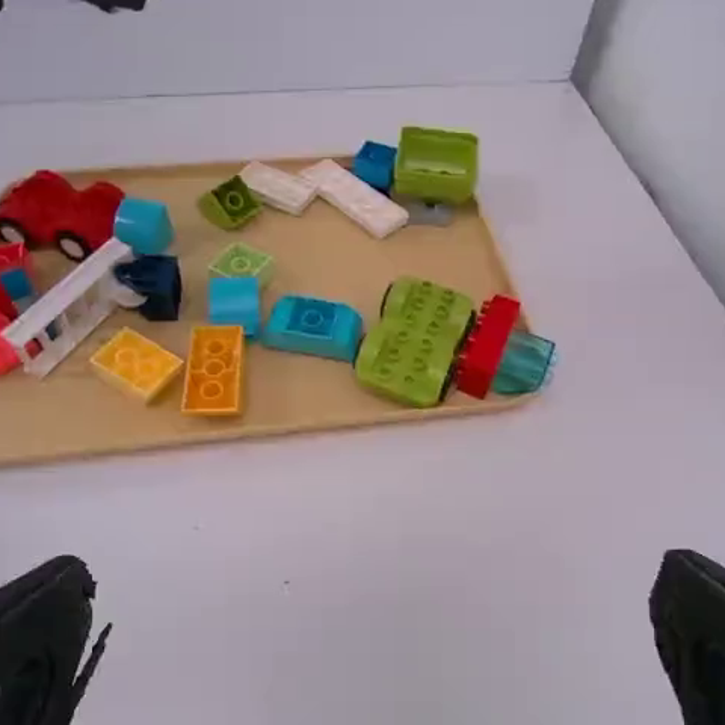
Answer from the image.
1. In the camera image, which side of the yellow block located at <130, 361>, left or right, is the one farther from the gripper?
left
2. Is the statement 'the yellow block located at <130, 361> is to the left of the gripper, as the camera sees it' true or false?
true
